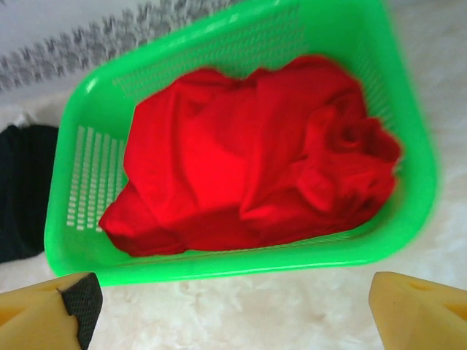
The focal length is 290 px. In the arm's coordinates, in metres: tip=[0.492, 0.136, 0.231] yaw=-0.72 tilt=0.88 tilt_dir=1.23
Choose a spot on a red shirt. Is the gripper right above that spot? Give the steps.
Red shirt: at (248, 160)
Spot straight below the gripper: (324, 283)
Error right in the image ≈ -0.049 m
Error up in the image ≈ 0.112 m
Image right, in the arm's axes = (cos(yaw), sin(yaw)) = (cos(-0.72), sin(-0.72)) = (0.752, -0.659)
Image up, in the arm's axes = (-sin(yaw), cos(yaw)) = (0.659, 0.752)
Move = error right × image right + error up × image up = -0.049 × (0.752, -0.659) + 0.112 × (0.659, 0.752) = (0.037, 0.117) m
Goal = tip + move = (0.492, 0.136) + (0.037, 0.117) = (0.529, 0.253) m
Length of the move = √(0.037² + 0.117²) = 0.123 m
Lined up (within 0.02 m)? 0.123 ≥ 0.02, so no
